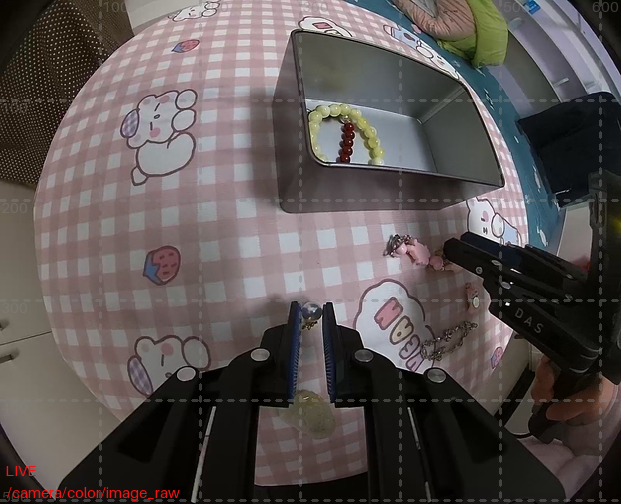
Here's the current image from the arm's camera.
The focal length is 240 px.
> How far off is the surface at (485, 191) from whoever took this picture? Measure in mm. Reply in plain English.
About 130 mm.
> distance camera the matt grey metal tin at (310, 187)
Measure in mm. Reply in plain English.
Depth: 104 mm.
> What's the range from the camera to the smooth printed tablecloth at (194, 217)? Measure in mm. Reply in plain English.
130 mm, roughly.
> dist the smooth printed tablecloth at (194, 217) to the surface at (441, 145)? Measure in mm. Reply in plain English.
Roughly 202 mm in a straight line.
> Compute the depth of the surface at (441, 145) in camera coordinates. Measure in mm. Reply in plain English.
The depth is 172 mm.
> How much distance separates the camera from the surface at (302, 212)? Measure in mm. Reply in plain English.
Estimated at 148 mm.
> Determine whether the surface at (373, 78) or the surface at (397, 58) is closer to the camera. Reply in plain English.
The surface at (397, 58) is closest.
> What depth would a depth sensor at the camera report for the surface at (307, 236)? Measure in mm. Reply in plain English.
The camera is 148 mm from the surface at (307, 236).
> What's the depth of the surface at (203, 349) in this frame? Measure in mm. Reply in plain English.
Somewhere near 122 mm.
